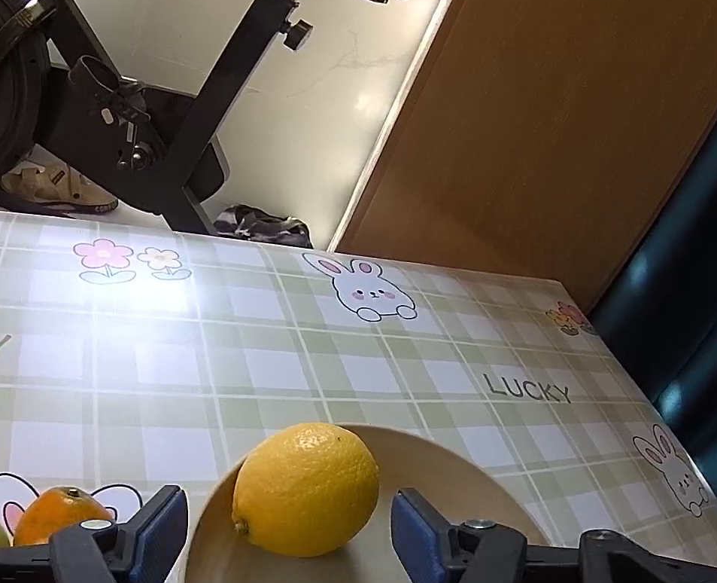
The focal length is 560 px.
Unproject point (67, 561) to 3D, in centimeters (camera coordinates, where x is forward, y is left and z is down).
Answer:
(7.6, 4.8, 4.4)

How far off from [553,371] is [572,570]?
39.3 cm

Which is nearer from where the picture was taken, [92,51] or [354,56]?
[92,51]

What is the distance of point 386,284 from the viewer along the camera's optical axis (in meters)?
0.46

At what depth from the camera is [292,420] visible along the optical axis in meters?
0.30

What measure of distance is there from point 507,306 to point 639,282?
0.685 ft

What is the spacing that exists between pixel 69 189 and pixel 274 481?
115.6cm

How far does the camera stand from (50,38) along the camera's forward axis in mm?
853

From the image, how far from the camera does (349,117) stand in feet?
3.85

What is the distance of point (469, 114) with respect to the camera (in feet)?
1.86

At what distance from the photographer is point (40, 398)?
9.50 inches

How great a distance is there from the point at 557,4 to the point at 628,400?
38.9 centimetres

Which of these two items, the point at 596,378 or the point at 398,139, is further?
the point at 398,139

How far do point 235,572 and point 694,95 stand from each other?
61.5 cm

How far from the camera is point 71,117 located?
946 mm

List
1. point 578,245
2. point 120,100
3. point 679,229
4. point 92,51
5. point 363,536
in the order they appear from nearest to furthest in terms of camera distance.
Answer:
point 363,536 < point 679,229 < point 578,245 < point 120,100 < point 92,51

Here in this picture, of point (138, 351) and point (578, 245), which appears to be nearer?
point (138, 351)

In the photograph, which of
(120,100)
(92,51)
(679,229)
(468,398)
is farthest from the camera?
(92,51)

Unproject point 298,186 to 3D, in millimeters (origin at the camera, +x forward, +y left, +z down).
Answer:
(1265, 133, -240)

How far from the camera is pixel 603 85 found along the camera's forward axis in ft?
1.73

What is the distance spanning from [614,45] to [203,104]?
66.3 cm

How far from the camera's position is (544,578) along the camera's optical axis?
0.09 m

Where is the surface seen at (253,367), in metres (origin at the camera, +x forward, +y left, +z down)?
(0.322, 0.061, 0.044)
